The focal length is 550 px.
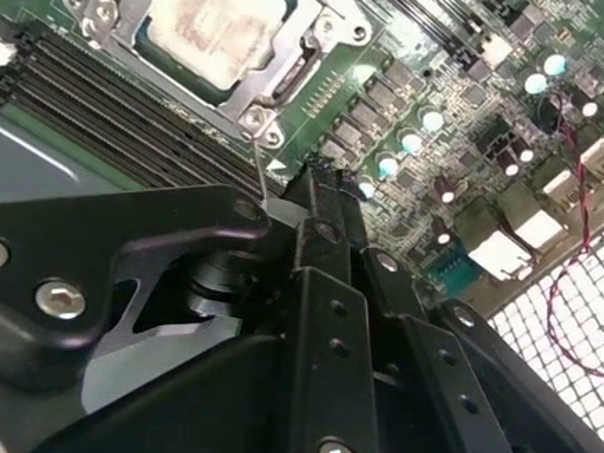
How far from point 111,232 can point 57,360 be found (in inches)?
0.97

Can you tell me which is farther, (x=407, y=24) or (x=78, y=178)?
(x=78, y=178)

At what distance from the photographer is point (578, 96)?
0.222 m

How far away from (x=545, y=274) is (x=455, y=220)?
4.5cm

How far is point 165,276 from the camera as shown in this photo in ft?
0.350

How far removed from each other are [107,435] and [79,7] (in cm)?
19.1

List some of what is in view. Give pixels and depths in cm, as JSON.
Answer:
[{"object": "motherboard", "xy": [427, 60], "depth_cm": 21.7}, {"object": "cpu cover", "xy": [117, 6], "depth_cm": 20.1}]

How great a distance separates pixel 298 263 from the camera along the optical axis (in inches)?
4.20

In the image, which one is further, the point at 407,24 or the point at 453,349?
the point at 407,24

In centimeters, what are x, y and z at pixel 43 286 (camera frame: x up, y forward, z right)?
(-0.8, 6.9, -3.3)

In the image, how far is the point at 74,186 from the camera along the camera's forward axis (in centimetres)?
23.5

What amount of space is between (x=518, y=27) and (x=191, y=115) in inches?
5.11

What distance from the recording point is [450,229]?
0.847ft

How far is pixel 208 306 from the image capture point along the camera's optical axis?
0.108 m

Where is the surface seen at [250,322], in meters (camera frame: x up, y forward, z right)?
(-0.019, 0.111, -0.010)

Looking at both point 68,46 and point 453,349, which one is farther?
point 68,46

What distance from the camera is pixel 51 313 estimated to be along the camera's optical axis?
66mm

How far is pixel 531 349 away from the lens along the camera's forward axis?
0.215 meters
